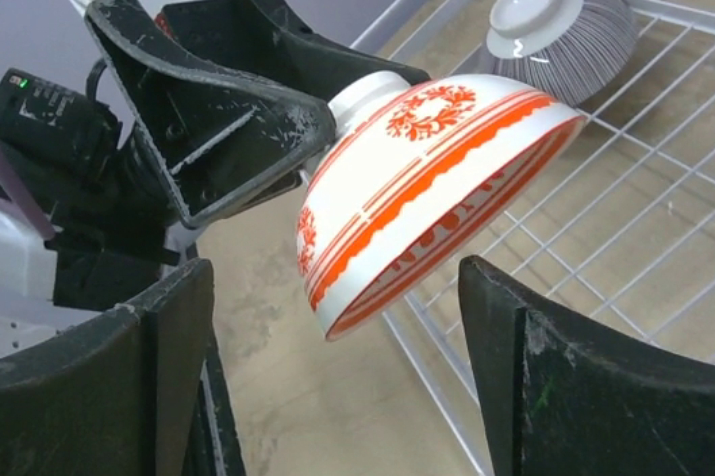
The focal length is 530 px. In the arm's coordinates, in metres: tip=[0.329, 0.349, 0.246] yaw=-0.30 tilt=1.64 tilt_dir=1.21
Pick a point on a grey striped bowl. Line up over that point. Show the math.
Grey striped bowl: pixel (566, 20)
Where the gripper would land: (334, 266)
Gap right in the image ≈ 0.091 m
Gap up in the image ≈ 0.240 m
Image right, in the arm's axes = (cos(yaw), sin(yaw)) = (cos(-0.30), sin(-0.30)) = (0.955, -0.296)
Image up, in the arm's axes = (-sin(yaw), cos(yaw)) = (0.296, 0.955)
Move = gap right × image right + gap up × image up = 0.091 × (0.955, -0.296) + 0.240 × (0.296, 0.955) = (0.158, 0.202) m
Target = tip + move = (0.329, 0.349) + (0.158, 0.202) = (0.487, 0.551) m
Distance to move = √(0.158² + 0.202²) = 0.256 m
Already lined up (within 0.02 m)? 0.256 ≥ 0.02, so no
